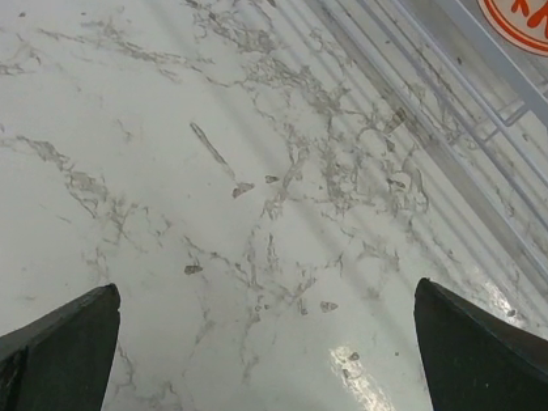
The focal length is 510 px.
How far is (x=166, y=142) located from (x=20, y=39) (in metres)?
0.122

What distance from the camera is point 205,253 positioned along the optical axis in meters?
0.311

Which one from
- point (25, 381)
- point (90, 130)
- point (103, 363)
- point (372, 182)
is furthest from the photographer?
point (372, 182)

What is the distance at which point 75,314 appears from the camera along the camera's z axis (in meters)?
0.115

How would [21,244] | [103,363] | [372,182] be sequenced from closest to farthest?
[103,363] → [21,244] → [372,182]

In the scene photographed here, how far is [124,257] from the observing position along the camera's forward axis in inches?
11.85

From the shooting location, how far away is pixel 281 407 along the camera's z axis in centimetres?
28.4

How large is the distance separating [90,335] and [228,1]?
0.322m

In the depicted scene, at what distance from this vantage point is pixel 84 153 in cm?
32.1

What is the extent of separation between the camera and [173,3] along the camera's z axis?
1.243 feet

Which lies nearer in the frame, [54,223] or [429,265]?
[54,223]

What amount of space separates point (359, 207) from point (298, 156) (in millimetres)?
53

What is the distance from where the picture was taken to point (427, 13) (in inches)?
16.62

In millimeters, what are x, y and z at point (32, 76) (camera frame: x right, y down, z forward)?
(-157, -84, 335)

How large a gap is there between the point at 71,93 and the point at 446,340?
0.295 m

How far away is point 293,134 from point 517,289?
0.184m

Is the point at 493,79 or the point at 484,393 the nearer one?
the point at 484,393

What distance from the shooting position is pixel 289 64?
0.377m

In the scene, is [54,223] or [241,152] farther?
[241,152]

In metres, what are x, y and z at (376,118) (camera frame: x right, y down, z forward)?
(0.073, -0.062, 0.373)

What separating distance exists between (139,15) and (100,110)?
0.272 feet

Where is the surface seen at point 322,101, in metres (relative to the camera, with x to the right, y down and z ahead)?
(0.034, -0.074, 0.370)

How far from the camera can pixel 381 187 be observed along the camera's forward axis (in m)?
0.351
